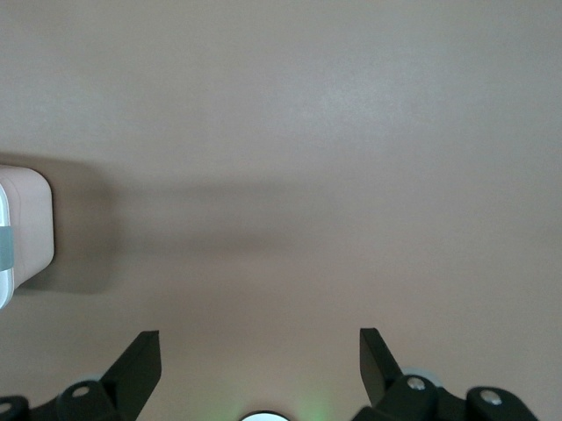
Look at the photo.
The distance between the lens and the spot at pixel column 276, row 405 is 69.8 cm.
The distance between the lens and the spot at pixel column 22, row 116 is 59.2 cm.
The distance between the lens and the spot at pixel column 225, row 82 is 56.8 cm.
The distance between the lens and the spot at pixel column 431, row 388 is 10.0 cm.
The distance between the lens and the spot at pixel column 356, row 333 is 65.6 cm.
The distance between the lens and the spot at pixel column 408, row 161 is 58.4 cm.
